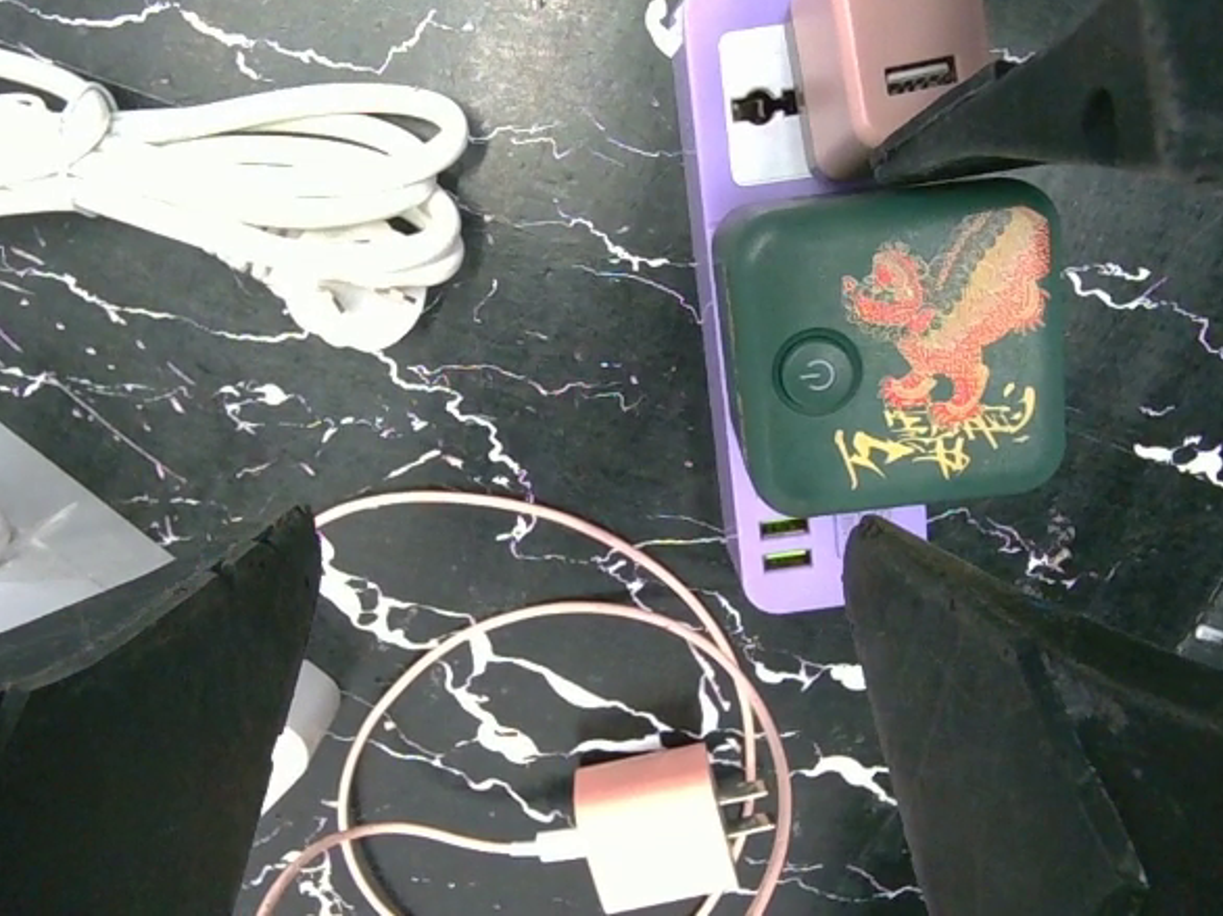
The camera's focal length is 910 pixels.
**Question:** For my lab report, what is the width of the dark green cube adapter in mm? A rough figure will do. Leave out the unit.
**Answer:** 57

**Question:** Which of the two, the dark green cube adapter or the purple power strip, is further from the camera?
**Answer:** purple power strip

